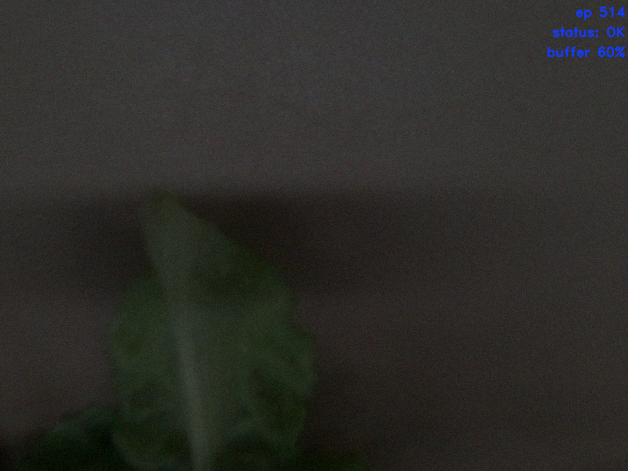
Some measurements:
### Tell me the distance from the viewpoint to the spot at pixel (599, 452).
20.0 centimetres.

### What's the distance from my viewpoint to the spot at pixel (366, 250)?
18.5 centimetres.

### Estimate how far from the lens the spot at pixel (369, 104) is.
18.0 centimetres.

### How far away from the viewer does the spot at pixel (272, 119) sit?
17.8 centimetres.

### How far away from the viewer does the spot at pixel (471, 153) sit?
18.4 centimetres.

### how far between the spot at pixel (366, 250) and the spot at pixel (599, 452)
10.0 centimetres.

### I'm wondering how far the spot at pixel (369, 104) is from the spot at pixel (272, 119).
2.8 centimetres.

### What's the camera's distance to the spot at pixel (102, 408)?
18.0 centimetres.

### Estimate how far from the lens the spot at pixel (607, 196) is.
18.9 centimetres.

